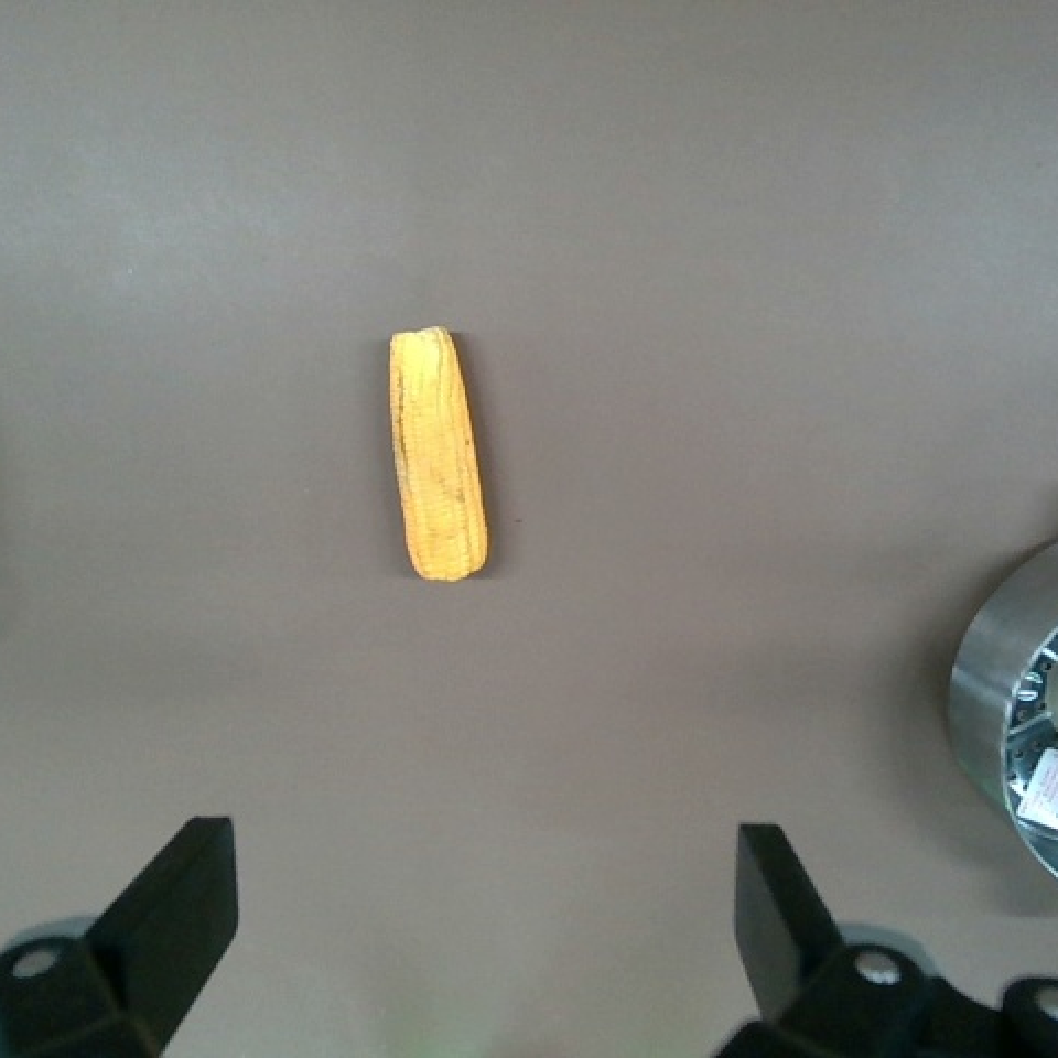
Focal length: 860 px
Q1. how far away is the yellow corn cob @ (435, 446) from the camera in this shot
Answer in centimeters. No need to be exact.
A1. In camera coordinates, the yellow corn cob @ (435, 446) has a depth of 51 cm.

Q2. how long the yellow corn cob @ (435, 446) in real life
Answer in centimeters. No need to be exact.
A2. The estimated length of the yellow corn cob @ (435, 446) is 15 cm.

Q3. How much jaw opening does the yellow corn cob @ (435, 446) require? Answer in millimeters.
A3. The breadth of the yellow corn cob @ (435, 446) is about 50 mm.

